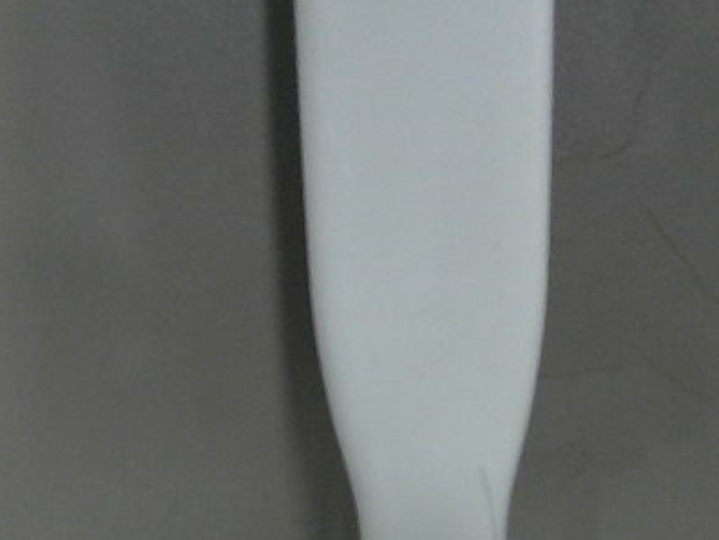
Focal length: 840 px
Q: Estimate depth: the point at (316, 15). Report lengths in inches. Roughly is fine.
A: 6 inches
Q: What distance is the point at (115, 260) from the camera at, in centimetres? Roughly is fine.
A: 18 centimetres
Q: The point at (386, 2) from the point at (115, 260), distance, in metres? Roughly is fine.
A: 0.08 metres
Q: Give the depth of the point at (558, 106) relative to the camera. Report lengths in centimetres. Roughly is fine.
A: 18 centimetres
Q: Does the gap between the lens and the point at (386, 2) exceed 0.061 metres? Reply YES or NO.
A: YES
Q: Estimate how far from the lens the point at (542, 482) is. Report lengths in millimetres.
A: 191 millimetres
